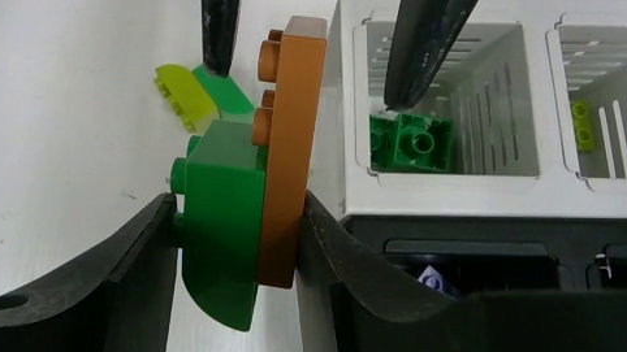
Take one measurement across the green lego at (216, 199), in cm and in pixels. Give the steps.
True span ≈ 5.2 cm
Edge pixels: (208, 313), (222, 119)
Apparent span = √((222 − 208)² + (313 − 119)²) = 195 px
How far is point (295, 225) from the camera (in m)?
0.123
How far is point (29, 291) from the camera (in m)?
0.081
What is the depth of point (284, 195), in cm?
12.0
